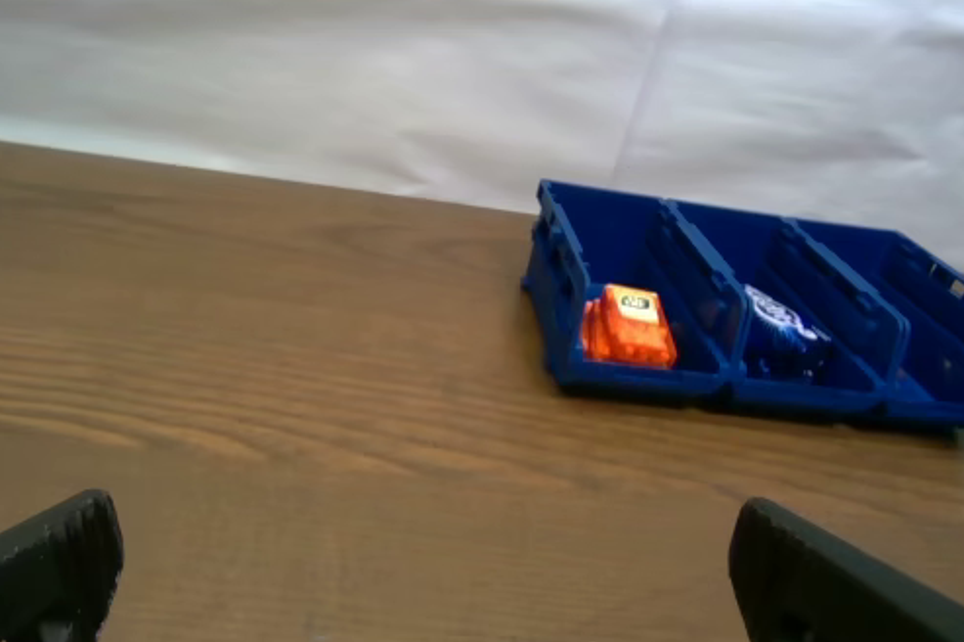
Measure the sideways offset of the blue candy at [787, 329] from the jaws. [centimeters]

Right by 22.1 cm.

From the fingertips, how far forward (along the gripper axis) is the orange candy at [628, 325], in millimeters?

Approximately 279 mm.

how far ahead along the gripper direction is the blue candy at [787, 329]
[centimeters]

Approximately 29.7 cm.

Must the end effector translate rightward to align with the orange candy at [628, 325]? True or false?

True.

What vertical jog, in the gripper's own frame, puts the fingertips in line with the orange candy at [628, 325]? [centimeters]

Down by 11.3 cm.

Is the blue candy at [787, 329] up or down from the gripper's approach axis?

Down.

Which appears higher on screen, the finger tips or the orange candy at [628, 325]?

The orange candy at [628, 325].

